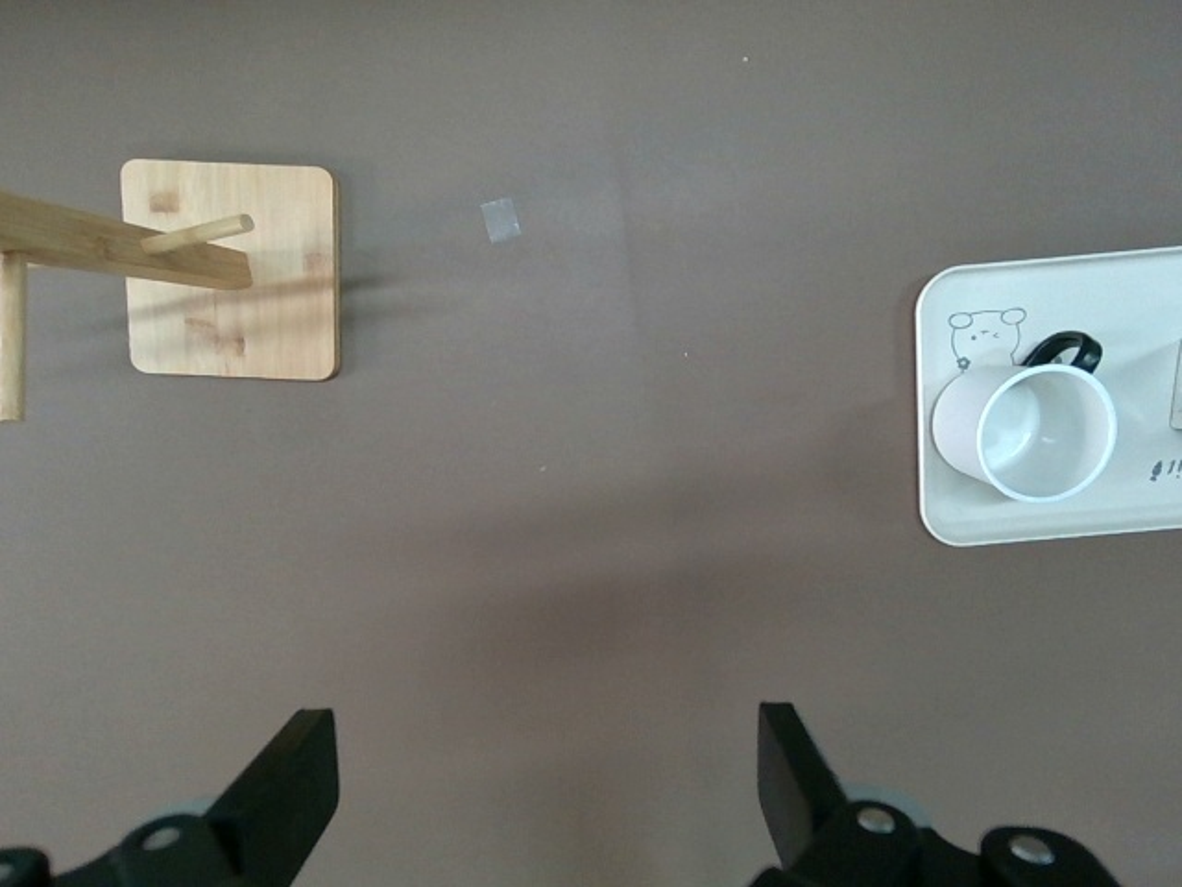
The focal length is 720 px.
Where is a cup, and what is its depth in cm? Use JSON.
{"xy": [1027, 429], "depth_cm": 56.5}
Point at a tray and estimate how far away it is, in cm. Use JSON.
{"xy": [979, 313], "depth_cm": 55.1}
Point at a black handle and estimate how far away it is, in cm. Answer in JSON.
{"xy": [1053, 346], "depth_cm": 54.1}
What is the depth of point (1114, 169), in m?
0.535
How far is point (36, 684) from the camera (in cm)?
60.5
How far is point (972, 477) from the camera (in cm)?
56.8
